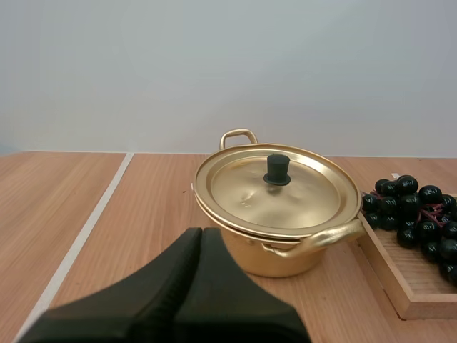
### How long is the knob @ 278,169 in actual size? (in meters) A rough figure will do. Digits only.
0.03

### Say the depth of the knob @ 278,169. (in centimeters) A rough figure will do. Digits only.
28

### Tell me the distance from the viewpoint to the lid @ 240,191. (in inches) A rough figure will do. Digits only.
11

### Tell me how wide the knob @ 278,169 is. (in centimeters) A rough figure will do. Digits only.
2

